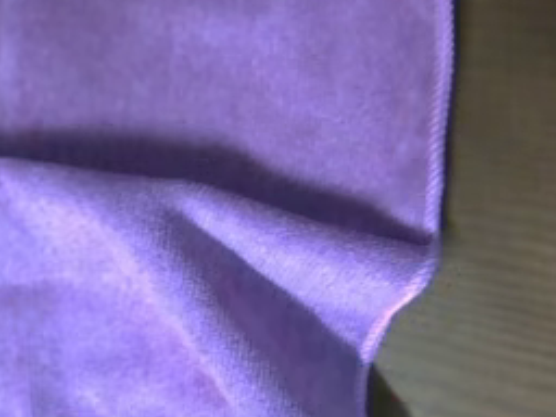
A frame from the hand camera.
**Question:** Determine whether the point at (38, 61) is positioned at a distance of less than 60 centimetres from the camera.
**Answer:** Yes.

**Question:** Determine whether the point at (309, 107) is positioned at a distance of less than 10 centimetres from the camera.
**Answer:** No.

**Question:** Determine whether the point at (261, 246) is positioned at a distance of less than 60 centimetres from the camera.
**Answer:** Yes.

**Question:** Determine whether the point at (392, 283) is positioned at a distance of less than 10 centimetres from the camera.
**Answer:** No.

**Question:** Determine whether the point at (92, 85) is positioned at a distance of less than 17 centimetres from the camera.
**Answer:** No.

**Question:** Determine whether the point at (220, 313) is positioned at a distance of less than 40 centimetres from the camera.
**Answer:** Yes.

